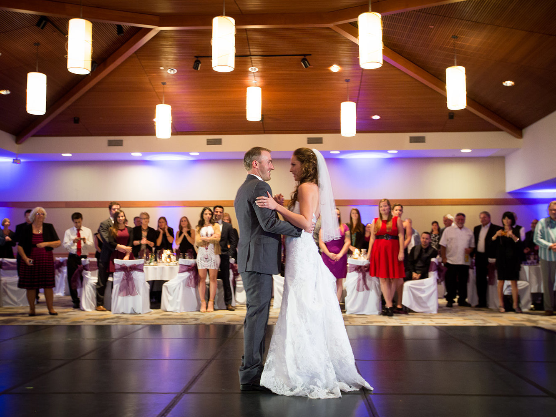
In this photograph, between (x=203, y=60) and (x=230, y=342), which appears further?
(x=203, y=60)

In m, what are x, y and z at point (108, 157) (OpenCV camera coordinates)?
(-3.91, -1.19, 11.47)

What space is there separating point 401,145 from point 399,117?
752mm

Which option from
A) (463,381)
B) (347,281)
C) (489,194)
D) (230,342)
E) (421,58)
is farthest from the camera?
(489,194)

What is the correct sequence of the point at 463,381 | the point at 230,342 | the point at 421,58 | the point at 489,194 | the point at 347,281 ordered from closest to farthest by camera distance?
the point at 463,381 < the point at 230,342 < the point at 347,281 < the point at 421,58 < the point at 489,194

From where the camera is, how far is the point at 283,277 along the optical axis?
24.3 ft

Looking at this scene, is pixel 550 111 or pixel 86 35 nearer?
pixel 86 35

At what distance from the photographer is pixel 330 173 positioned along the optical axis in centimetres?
1153

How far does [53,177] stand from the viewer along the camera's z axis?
12.1 meters

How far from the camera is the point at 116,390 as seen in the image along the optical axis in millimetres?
3029

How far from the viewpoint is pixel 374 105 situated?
9713 mm

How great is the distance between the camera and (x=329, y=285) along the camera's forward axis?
3.22 meters

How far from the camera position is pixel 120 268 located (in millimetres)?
6895

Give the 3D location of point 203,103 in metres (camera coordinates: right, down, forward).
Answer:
(-1.48, -2.09, 9.88)

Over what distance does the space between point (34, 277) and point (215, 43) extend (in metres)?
3.83

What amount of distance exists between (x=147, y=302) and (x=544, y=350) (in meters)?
5.00

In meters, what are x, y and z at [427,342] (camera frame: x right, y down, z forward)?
(1.39, 1.24, 4.59)

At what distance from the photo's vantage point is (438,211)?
11419 millimetres

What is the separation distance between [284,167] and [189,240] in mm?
3762

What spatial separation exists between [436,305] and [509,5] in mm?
4134

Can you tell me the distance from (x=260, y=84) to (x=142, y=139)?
3.24 meters

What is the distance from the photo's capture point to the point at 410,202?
37.6ft
